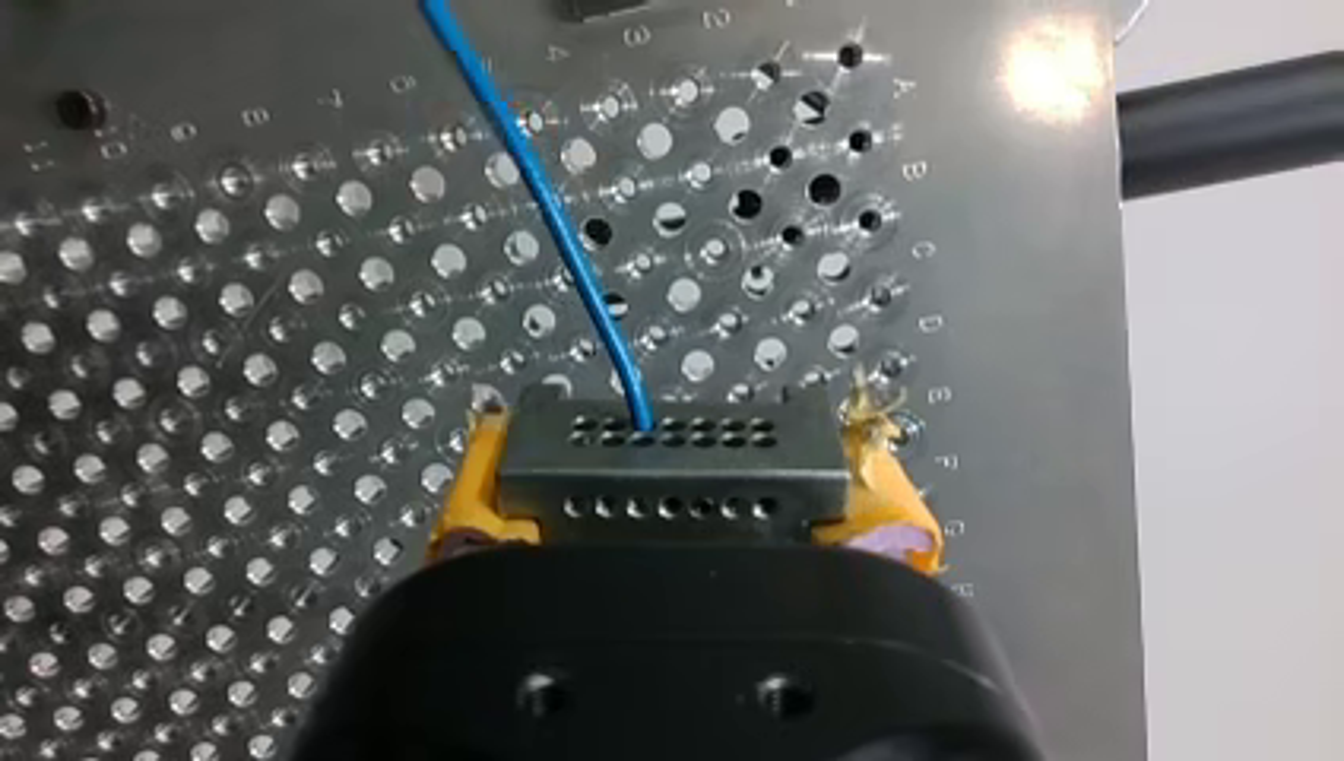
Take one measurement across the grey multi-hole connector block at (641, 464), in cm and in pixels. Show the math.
Physical size ≈ 4.3 cm
Edges: (502, 464), (844, 464)
Apparent size = 844 − 502 = 342 px
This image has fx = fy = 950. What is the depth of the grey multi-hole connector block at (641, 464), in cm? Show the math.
Depth = focal length × physical size ÷ apparent size = 950 × 4.3 ÷ 342 = 11.9 cm
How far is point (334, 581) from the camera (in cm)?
28.9
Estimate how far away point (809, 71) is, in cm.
23.8
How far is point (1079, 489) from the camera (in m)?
0.269
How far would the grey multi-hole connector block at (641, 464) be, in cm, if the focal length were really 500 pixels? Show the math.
Depth = focal length × physical size ÷ apparent size = 500 × 4.3 ÷ 342 = 6.3 cm
